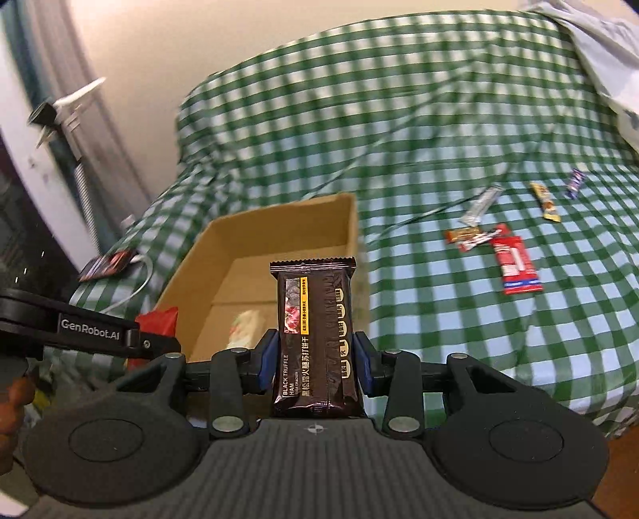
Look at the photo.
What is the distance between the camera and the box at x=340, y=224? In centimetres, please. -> 51.8
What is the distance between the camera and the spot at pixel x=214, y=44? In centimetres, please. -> 70.9
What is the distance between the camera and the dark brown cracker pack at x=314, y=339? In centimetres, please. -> 12.7
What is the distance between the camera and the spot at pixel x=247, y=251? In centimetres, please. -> 59.4
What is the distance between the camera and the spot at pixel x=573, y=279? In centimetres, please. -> 33.8
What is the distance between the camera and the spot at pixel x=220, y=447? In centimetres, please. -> 4.9
